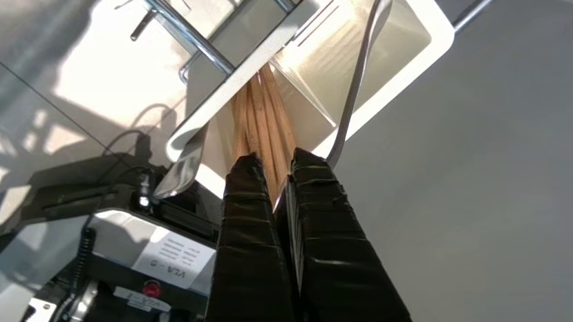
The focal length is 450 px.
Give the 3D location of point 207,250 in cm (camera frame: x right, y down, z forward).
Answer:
(-12.8, 14.2, 69.8)

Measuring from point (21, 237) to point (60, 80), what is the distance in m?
0.288

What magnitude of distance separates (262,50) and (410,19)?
0.293 feet

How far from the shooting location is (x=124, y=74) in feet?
2.510

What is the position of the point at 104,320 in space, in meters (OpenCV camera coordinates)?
(-0.335, 0.292, 0.772)

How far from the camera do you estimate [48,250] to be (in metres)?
0.654

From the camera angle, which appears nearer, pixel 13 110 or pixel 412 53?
pixel 412 53

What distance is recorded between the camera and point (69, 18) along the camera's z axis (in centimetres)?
69.6

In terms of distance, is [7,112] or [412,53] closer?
[412,53]

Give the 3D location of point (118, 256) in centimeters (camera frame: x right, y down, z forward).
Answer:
(-26.9, 15.1, 68.1)

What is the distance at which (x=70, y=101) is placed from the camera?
79.5cm

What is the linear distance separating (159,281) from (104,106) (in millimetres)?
340

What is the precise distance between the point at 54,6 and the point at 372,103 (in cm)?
61.1

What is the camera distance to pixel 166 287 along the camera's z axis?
723 mm

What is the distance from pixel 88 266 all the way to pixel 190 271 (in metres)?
0.164

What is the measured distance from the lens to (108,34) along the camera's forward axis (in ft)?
2.348

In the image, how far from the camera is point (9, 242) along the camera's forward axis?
0.661 metres

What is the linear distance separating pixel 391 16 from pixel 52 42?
2.074 feet

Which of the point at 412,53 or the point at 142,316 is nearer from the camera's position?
the point at 412,53

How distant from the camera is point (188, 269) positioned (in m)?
0.713

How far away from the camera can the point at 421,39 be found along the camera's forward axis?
0.888 feet
